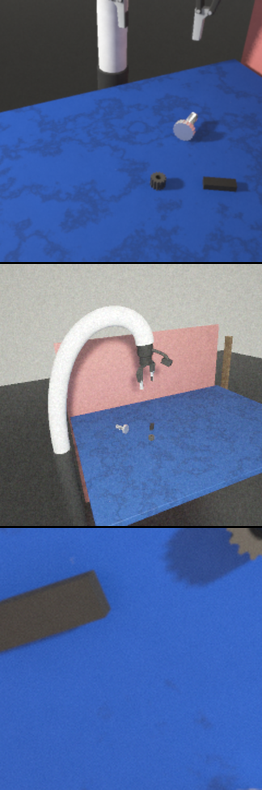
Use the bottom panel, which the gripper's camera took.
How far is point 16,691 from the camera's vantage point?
0.467 meters

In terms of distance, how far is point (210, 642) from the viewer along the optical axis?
0.435m

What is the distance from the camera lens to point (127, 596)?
17.12 inches

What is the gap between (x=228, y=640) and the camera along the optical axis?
0.433 metres
